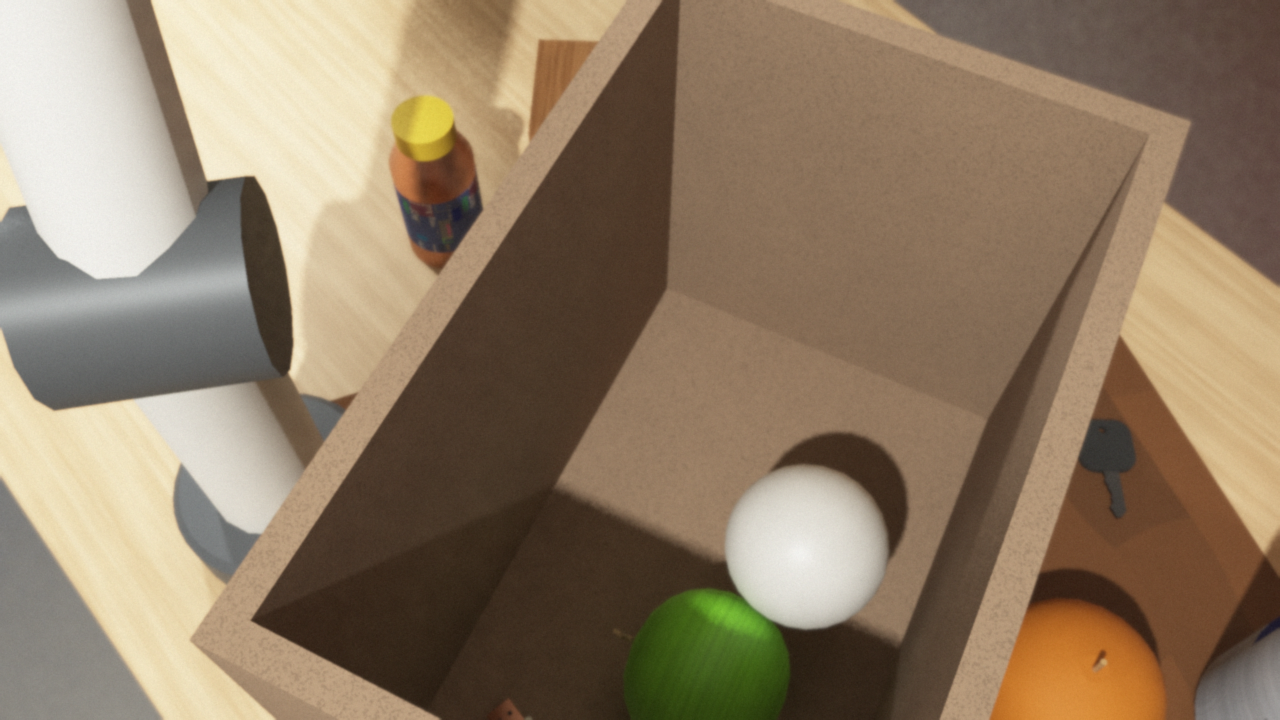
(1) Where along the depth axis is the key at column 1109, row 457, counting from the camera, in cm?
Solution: About 59 centimetres.
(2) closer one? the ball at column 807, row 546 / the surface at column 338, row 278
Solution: The ball at column 807, row 546.
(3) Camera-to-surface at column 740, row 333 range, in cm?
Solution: About 63 centimetres.
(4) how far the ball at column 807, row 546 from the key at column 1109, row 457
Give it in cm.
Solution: About 21 centimetres.
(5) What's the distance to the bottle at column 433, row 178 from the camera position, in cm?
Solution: About 59 centimetres.
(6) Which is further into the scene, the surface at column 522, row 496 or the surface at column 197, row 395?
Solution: The surface at column 522, row 496.
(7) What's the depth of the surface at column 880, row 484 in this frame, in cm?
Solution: About 58 centimetres.
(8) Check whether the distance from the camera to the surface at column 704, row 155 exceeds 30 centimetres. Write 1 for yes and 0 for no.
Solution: 1
